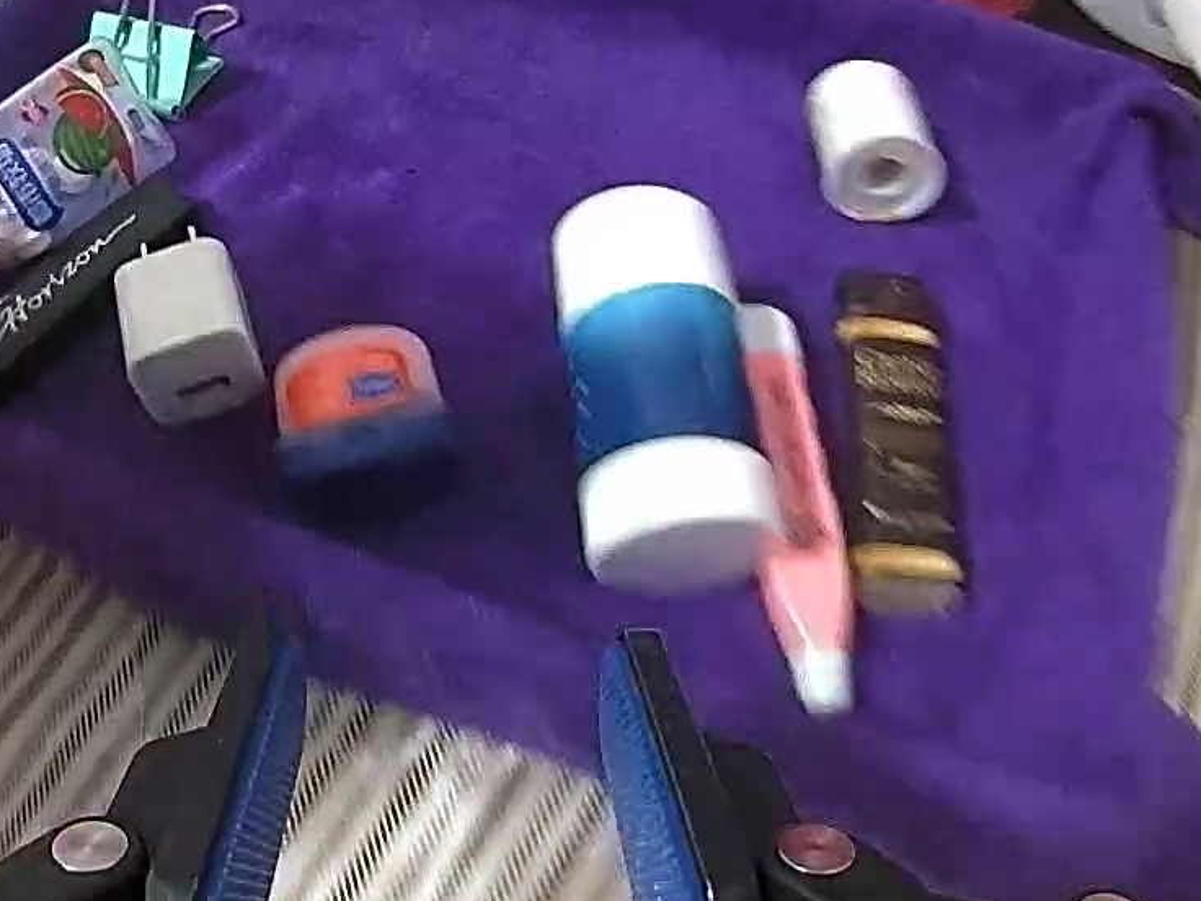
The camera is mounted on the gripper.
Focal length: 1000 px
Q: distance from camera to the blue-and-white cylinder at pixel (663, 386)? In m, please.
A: The blue-and-white cylinder at pixel (663, 386) sits about 0.174 m away.
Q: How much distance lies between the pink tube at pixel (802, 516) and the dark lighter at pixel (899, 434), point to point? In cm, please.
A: Close to 3.1 cm.
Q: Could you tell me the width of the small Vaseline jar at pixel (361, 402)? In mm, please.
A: Roughly 33 mm.
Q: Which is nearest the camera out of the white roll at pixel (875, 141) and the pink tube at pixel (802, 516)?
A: The pink tube, by the look of it.
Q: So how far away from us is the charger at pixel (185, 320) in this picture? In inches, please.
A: It's roughly 8.0 in from the lens.
